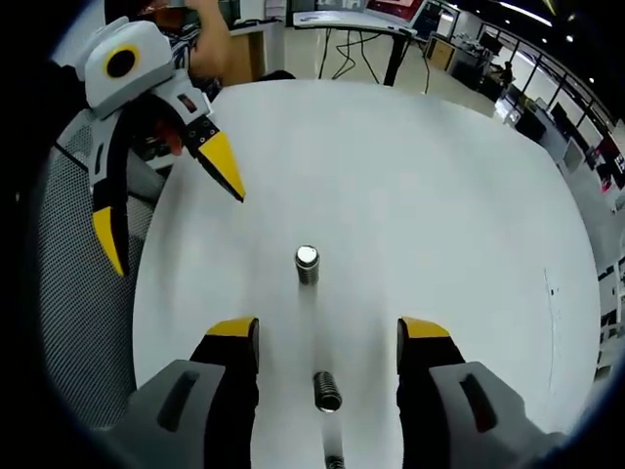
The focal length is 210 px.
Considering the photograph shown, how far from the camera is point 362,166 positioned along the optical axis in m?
0.24

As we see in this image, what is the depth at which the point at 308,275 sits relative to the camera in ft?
0.48

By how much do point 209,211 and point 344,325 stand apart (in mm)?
177

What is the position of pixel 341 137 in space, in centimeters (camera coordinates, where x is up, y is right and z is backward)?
(13.1, 2.8, -26.5)

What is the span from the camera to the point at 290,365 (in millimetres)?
140

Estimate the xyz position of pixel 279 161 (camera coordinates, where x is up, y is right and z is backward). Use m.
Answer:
(0.085, -0.050, -0.237)

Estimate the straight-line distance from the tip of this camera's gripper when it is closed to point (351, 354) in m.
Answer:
0.05

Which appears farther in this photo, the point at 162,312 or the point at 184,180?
the point at 184,180

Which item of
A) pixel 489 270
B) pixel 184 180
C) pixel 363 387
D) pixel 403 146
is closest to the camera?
pixel 363 387

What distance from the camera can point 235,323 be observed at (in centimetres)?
9.4

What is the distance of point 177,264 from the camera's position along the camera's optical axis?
0.17 meters

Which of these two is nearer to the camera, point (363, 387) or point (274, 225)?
point (363, 387)

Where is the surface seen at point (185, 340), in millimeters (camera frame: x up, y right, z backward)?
(-98, -123, -139)

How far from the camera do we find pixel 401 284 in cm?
17.6

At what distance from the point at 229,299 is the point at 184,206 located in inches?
4.94

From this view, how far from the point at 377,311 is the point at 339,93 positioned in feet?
1.23

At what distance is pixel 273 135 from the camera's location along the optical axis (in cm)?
26.1

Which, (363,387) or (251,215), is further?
(251,215)

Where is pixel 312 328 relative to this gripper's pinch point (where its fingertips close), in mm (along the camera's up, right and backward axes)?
(-17, -11, -30)

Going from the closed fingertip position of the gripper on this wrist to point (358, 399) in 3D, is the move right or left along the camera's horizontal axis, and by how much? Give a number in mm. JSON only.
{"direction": "right", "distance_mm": 27}

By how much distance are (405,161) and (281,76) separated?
0.55 metres

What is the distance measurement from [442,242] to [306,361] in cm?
18.0

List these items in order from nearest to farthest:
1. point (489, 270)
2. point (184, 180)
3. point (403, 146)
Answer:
1. point (489, 270)
2. point (184, 180)
3. point (403, 146)

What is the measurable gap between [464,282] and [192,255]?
0.28 metres

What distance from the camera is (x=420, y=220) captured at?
0.21 metres

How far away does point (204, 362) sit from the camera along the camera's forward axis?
0.200 feet

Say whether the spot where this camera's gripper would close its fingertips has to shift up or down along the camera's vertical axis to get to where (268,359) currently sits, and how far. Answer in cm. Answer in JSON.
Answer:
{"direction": "down", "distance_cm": 4.1}
